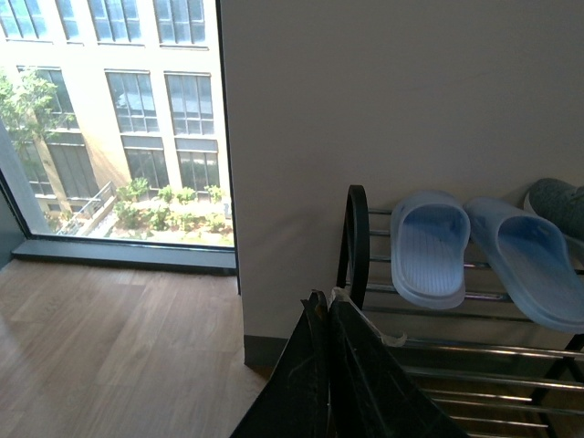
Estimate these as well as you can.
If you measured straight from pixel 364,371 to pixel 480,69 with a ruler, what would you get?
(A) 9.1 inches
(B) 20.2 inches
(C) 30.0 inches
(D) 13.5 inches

(B) 20.2 inches

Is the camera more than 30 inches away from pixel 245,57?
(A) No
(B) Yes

(A) No

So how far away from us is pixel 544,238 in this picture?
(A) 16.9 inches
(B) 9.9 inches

(A) 16.9 inches

